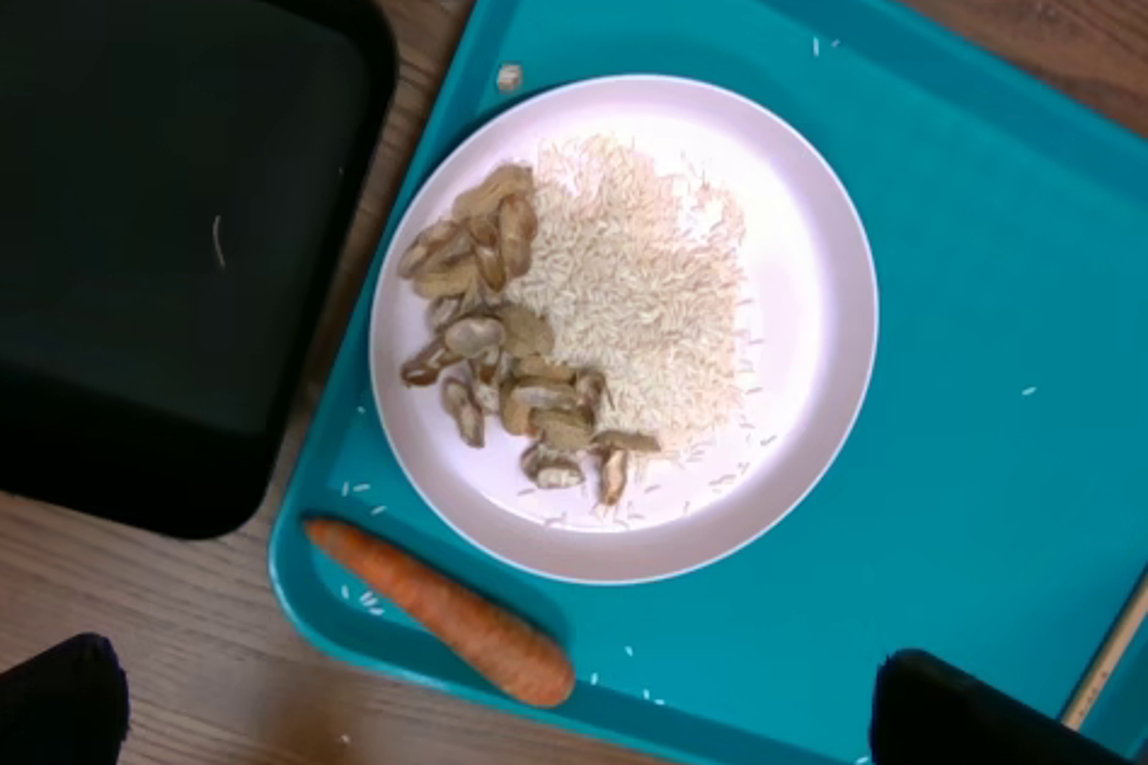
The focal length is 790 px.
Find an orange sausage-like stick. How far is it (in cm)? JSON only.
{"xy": [517, 657], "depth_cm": 30.9}
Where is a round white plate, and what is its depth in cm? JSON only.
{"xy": [705, 504], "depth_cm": 32.2}
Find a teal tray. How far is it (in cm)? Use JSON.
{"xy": [1076, 257], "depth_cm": 31.4}
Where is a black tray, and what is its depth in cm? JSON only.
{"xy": [6, 122], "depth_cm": 25.9}
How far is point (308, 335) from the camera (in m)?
0.29
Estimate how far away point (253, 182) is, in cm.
27.2
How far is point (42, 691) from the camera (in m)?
0.08
